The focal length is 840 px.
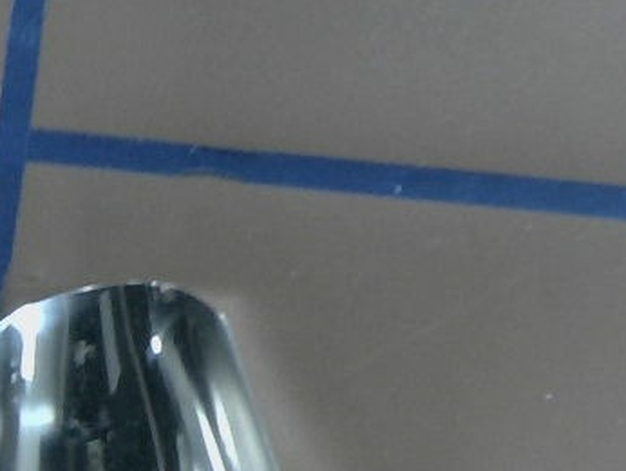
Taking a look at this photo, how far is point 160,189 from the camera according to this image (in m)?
0.251

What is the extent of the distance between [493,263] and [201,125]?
9.5cm

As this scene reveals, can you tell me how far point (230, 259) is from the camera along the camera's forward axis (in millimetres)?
248

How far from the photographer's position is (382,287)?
0.803 feet

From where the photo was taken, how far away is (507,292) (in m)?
0.242

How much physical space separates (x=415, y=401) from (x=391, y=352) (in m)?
0.016

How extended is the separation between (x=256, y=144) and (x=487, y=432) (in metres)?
0.108

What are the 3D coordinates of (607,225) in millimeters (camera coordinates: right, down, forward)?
(87, -3, 241)

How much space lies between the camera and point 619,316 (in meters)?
0.240

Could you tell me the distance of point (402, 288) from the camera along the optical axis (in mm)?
244

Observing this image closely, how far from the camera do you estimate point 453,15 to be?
24.6 centimetres

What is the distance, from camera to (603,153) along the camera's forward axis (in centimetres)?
24.1

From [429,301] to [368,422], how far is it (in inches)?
1.55

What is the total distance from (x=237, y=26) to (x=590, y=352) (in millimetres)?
142

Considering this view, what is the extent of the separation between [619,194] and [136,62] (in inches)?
5.84

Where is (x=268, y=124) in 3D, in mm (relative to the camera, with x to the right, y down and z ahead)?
(-13, -33, 249)

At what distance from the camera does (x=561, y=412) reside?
240 mm

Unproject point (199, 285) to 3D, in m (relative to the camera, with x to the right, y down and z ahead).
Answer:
(-0.033, 0.014, 0.249)
